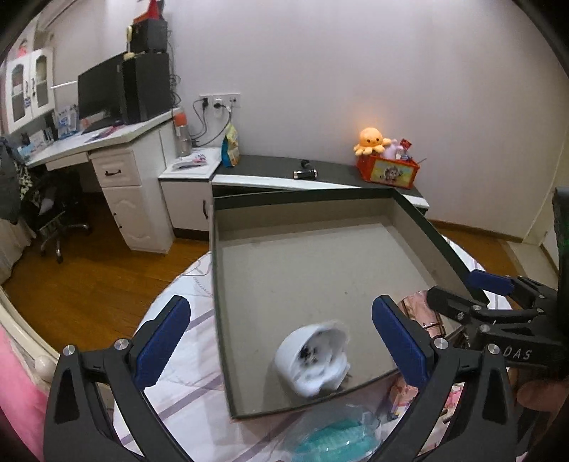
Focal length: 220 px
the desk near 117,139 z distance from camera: 0.692 meters.
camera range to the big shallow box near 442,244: 0.231 meters.
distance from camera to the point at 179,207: 1.121 meters.
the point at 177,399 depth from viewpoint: 0.133 meters.
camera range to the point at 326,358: 0.144 meters.
